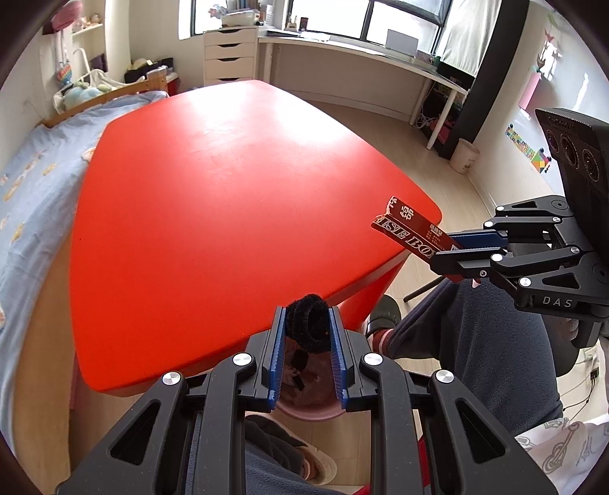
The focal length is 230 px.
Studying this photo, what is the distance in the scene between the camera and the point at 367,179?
331mm

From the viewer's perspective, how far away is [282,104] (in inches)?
18.50

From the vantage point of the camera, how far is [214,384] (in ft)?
0.21

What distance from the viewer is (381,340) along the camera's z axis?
0.55 metres

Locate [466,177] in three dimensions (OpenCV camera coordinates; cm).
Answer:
(123.6, -62.5, 143.1)

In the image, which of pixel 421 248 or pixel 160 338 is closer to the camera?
pixel 421 248

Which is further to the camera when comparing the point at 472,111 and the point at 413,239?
the point at 472,111

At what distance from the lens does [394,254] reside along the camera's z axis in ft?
0.85

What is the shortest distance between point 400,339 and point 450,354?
142 millimetres

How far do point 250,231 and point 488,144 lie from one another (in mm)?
1824

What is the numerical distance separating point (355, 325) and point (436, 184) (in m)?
1.11

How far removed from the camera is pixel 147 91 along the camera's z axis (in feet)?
2.02

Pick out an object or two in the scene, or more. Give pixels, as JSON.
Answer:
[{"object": "pink bin", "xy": [307, 411]}]

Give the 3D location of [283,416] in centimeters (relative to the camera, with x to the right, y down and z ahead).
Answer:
(-6.4, 42.4, 52.1)

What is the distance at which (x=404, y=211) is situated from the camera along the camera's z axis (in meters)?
0.15

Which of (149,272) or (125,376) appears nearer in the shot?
(125,376)

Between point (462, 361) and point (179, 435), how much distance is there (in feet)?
1.06

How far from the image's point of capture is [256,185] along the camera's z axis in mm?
292
